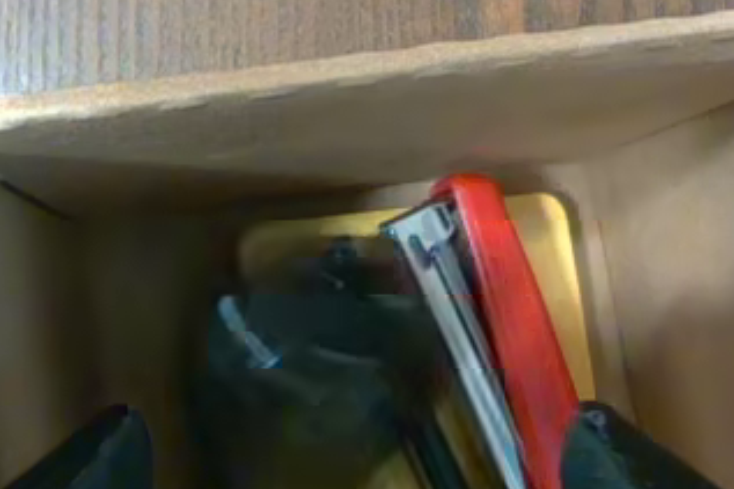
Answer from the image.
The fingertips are 3.4 inches off the table.
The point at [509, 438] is 1.3 inches above the table.
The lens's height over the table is 7.3 inches.
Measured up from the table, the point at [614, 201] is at 0.6 inches.
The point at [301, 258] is 0.8 inches above the table.
